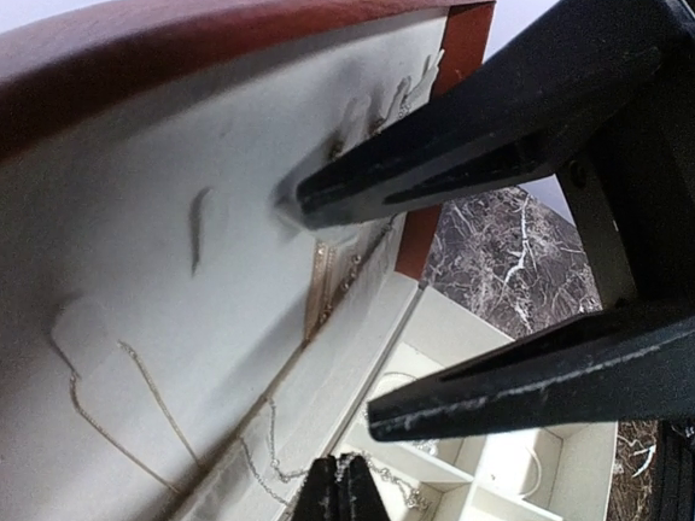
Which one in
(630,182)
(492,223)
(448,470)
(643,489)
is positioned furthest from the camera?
(492,223)

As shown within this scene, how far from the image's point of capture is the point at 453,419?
6.3 cm

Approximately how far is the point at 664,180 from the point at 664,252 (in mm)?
19

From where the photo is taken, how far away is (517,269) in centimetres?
39.6

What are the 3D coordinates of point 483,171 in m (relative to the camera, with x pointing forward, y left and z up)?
(0.093, -0.032, 0.021)

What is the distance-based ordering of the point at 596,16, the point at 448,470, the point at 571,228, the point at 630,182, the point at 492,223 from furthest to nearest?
1. the point at 571,228
2. the point at 492,223
3. the point at 448,470
4. the point at 630,182
5. the point at 596,16

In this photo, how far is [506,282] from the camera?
37.6 centimetres

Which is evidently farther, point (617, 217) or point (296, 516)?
point (617, 217)

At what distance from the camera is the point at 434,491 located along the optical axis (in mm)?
217

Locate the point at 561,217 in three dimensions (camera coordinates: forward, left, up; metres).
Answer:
(0.502, -0.287, 0.056)

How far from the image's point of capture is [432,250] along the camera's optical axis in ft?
1.22

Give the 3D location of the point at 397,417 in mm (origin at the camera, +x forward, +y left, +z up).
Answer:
(68, -9, -27)

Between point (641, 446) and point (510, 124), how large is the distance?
15.31 inches

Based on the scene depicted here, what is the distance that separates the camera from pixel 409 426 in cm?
6.6

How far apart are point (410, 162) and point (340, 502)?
65 mm

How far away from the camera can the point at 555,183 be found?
0.56m

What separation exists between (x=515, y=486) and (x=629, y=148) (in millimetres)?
242

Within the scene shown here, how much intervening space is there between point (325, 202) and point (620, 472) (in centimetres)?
36.2

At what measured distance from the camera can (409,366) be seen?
0.912 feet

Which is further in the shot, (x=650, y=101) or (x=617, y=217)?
(x=617, y=217)

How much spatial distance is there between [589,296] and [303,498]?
0.44 m

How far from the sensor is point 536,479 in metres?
0.24
